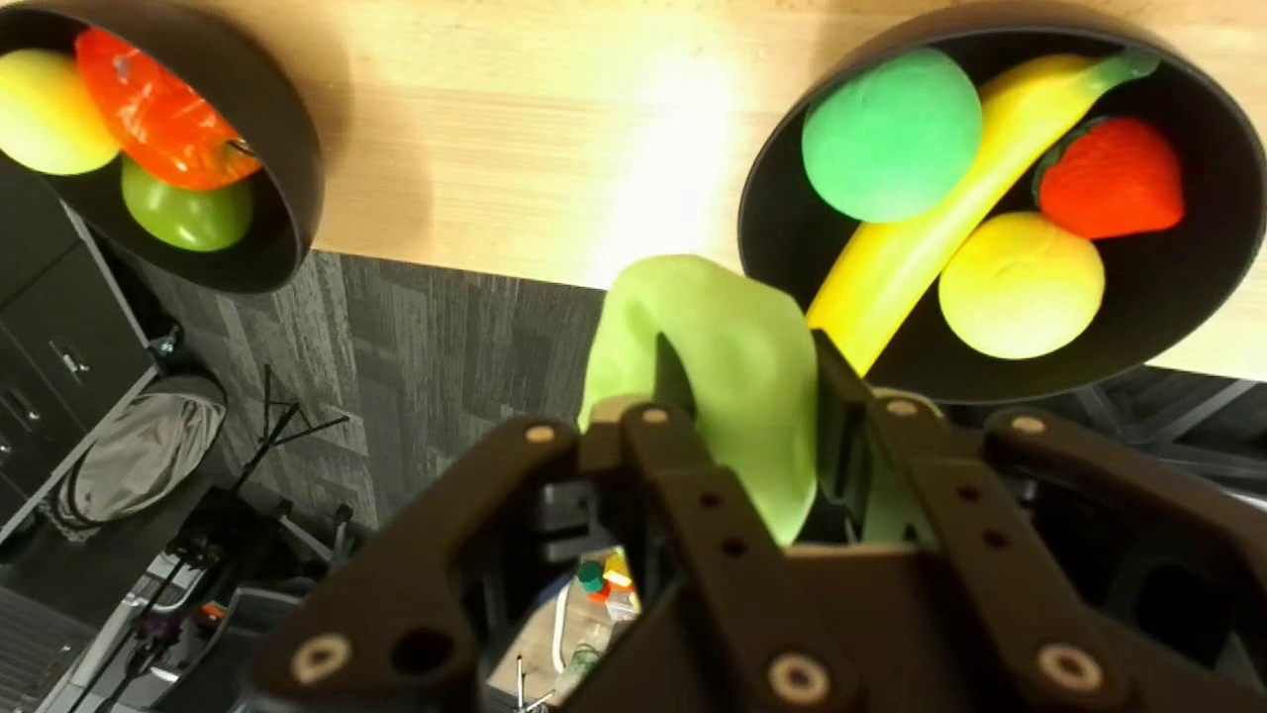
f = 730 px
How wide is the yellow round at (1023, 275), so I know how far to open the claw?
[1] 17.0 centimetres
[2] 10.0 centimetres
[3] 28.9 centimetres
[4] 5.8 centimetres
4
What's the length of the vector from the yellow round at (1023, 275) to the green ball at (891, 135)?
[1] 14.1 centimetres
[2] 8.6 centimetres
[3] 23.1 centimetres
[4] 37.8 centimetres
2
